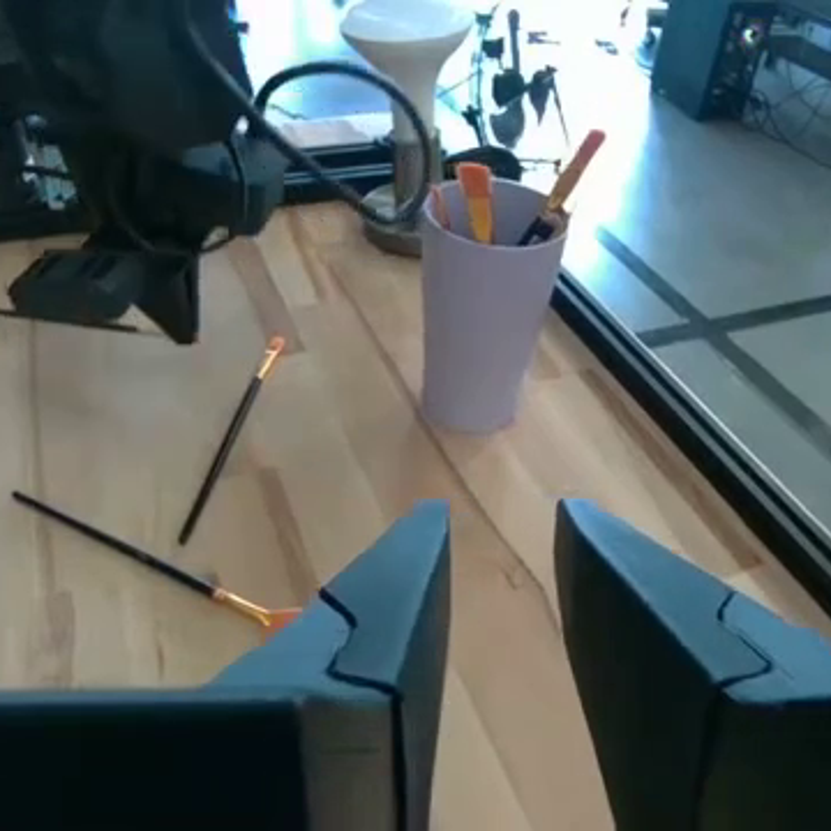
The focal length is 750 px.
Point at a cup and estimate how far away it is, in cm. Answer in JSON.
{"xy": [488, 280], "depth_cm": 37.2}
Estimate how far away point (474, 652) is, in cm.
34.0
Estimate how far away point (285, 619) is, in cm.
34.2
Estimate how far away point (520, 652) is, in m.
0.342
